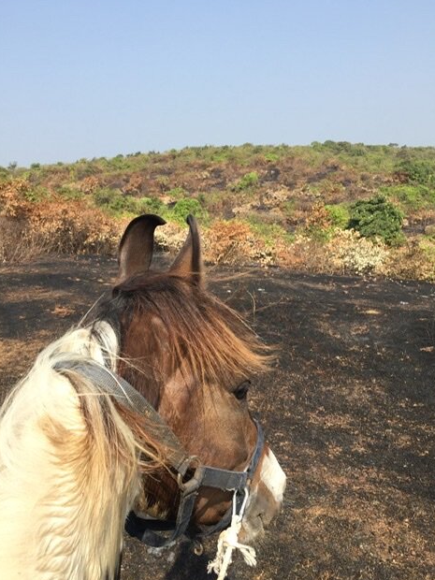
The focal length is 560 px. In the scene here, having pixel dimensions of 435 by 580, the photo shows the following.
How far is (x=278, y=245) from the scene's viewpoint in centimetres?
1396

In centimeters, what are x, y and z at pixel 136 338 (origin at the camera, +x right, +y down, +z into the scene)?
(-18, 11, 123)

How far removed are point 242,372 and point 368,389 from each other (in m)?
4.74

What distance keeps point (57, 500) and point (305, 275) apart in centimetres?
1051

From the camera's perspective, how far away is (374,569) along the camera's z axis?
3089mm

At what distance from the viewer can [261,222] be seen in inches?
873

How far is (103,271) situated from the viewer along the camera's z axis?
35.3 ft

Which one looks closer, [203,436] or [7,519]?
[7,519]

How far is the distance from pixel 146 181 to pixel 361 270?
23644 mm

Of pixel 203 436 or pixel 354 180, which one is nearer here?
pixel 203 436

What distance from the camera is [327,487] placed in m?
3.95

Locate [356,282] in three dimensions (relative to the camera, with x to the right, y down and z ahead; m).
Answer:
(2.75, -0.16, 10.96)

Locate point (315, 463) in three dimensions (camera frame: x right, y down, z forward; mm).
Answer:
(757, 1338, 4278)

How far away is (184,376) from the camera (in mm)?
1257

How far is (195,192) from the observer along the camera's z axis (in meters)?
31.4

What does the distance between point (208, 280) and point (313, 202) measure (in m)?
24.9

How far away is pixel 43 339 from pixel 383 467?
171 inches

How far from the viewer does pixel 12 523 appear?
975mm

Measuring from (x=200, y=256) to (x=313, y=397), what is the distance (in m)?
4.42

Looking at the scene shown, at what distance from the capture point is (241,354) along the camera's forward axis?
4.35 feet

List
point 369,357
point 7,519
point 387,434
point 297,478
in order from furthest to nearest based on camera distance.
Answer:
point 369,357
point 387,434
point 297,478
point 7,519

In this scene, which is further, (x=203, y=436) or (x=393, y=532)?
(x=393, y=532)

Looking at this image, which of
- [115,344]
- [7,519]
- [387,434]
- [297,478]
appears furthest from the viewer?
[387,434]
